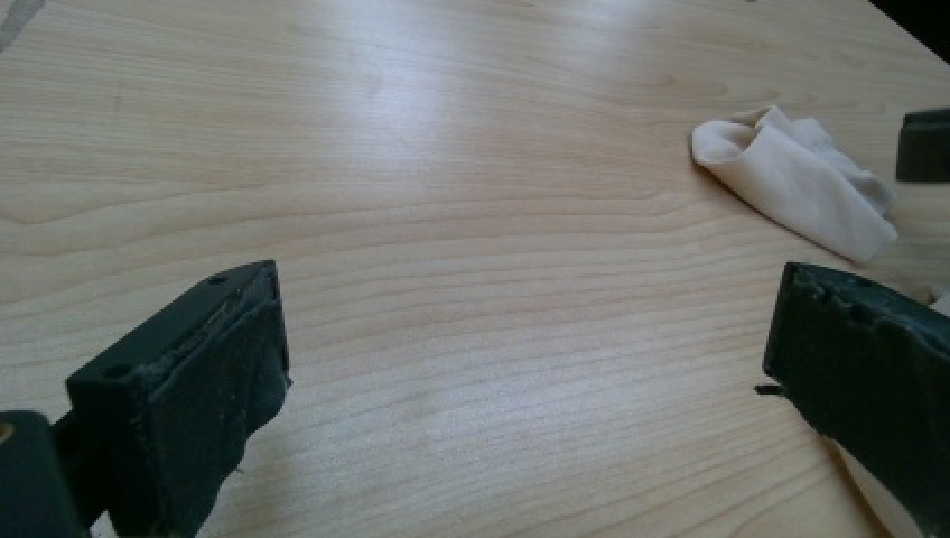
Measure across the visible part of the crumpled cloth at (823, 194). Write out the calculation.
Real size ~ 9.8 cm
Opposite edges: (728, 119), (886, 244)
Apparent size = sqrt((886 - 728)**2 + (244 - 119)**2) = 201 px
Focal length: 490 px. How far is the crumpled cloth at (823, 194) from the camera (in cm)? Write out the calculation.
Distance from the camera = focal length * real size / apparent size = 490 * 9.8 / 201 = 23.9 cm
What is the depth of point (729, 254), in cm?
20.7
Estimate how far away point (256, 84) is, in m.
0.182
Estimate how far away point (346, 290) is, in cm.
14.3
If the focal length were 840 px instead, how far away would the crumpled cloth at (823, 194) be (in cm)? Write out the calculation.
Distance from the camera = focal length * real size / apparent size = 840 * 9.8 / 201 = 41.0 cm
